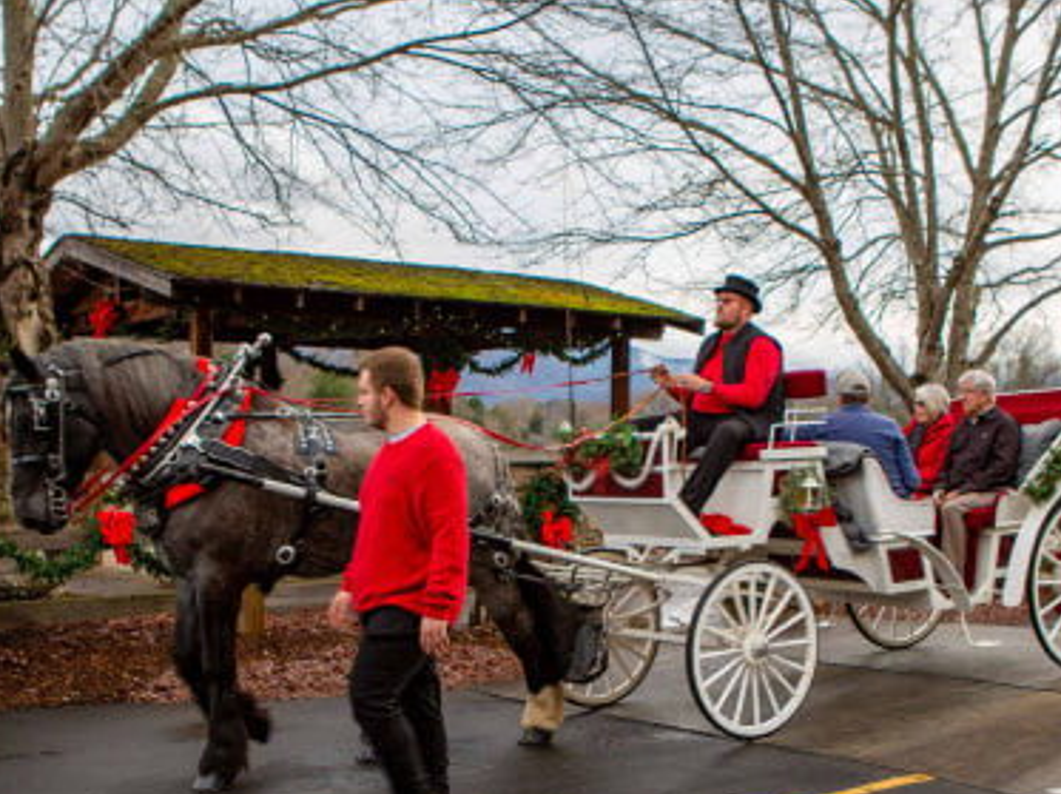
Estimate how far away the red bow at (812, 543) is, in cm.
681.6
